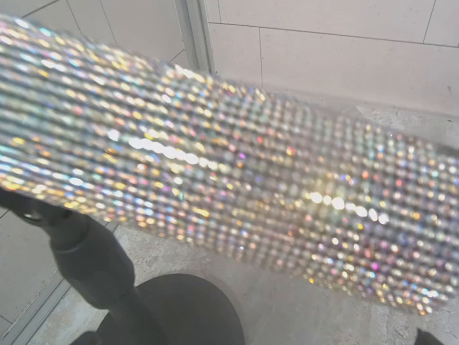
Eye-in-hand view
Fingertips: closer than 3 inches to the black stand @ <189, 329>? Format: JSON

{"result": false}

